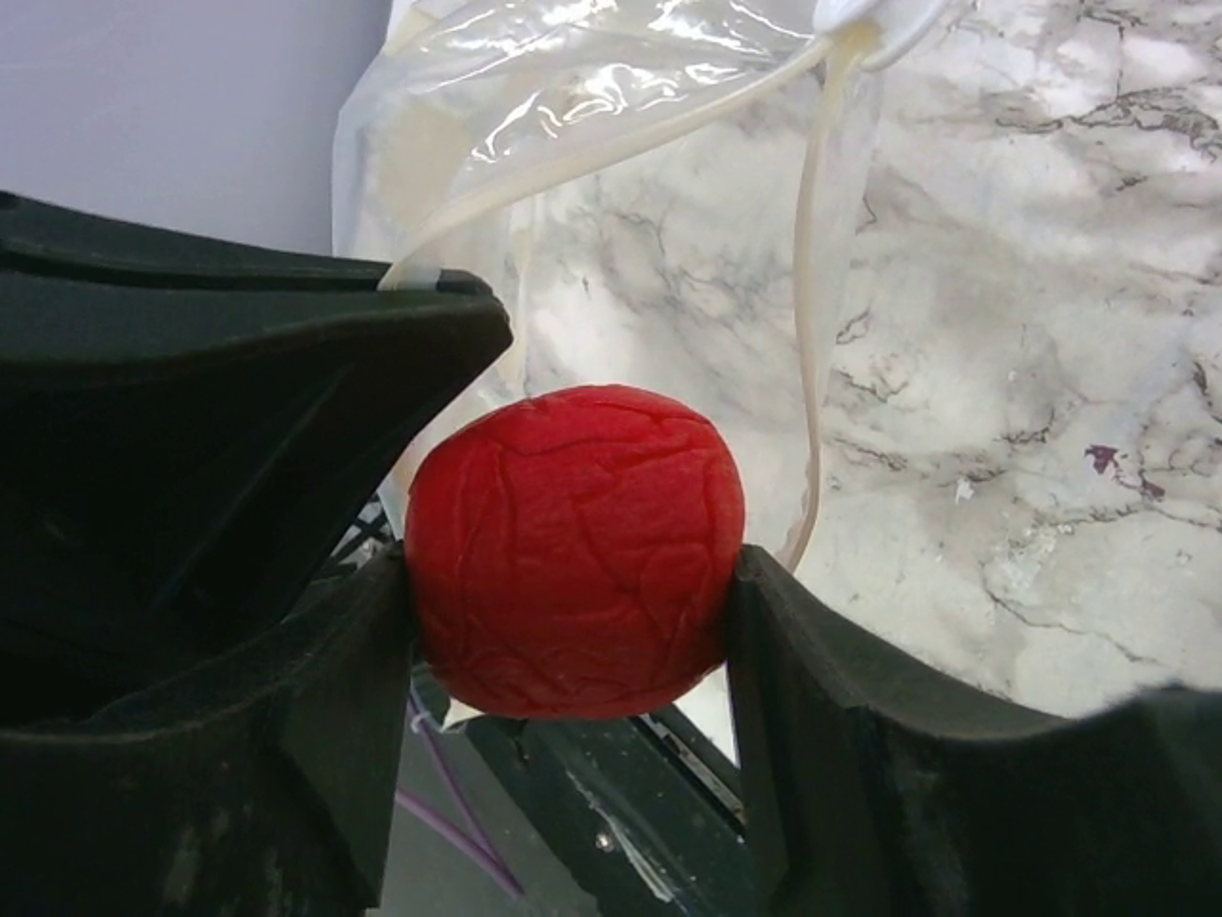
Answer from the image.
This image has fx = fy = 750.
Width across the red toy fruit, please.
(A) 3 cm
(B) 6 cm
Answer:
B
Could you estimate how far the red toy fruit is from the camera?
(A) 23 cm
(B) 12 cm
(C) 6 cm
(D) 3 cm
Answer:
B
